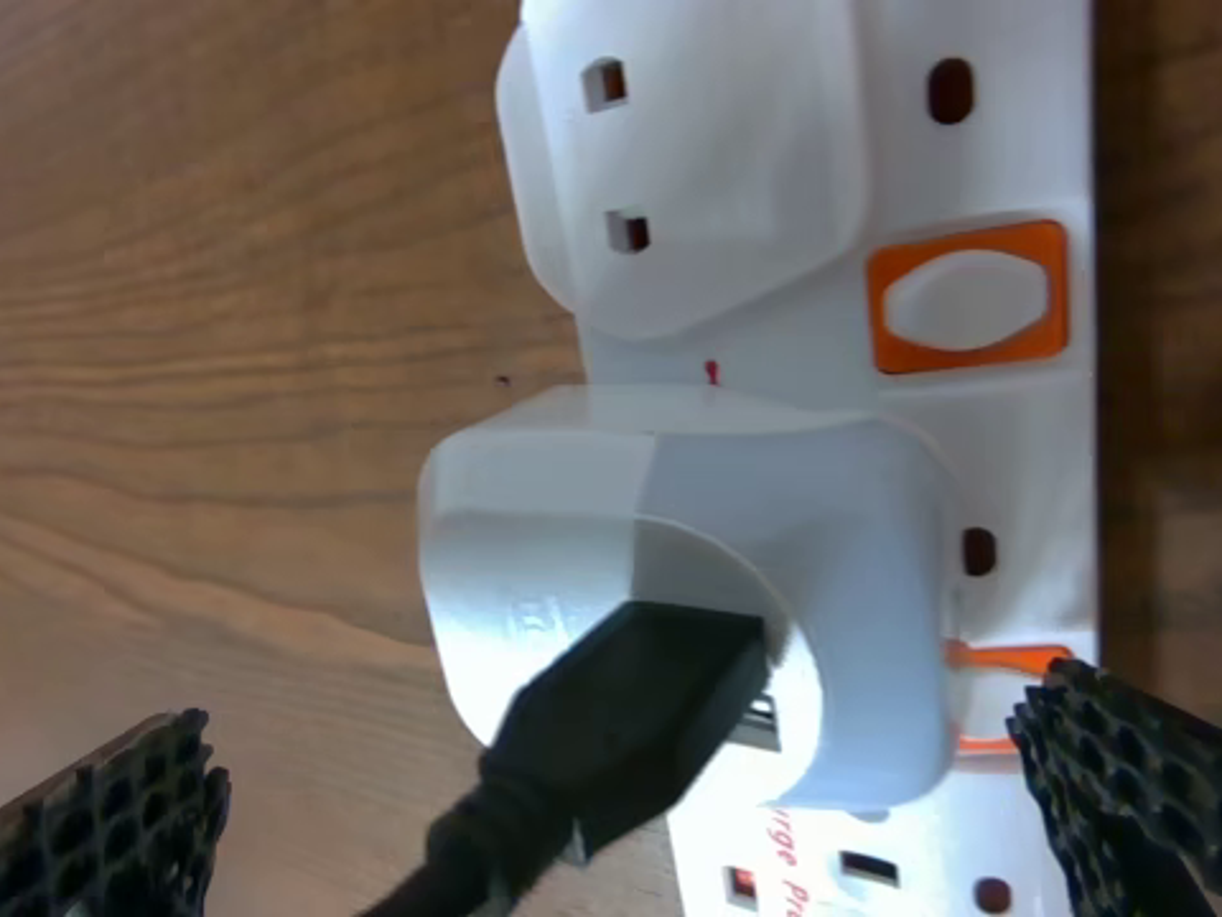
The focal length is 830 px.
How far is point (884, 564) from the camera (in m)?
0.08
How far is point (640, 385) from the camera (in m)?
0.12
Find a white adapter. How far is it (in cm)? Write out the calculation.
Location: (800, 164)
Edges: (431, 457), (1093, 457)
Span in pixels = 1093 - 431 = 662 px
Physical span: about 8.2 cm
Depth = focal length * physical span / span in pixels = 830 * 8.2 / 662 = 10.3 cm
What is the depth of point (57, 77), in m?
0.21
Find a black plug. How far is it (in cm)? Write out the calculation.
Location: (619, 724)
Edges: (511, 705), (622, 835)
Span in pixels = sqrt((622 - 511)^2 + (835 - 705)^2) = 171 px
Physical span: about 1.5 cm
Depth = focal length * physical span / span in pixels = 830 * 1.5 / 171 = 7.3 cm
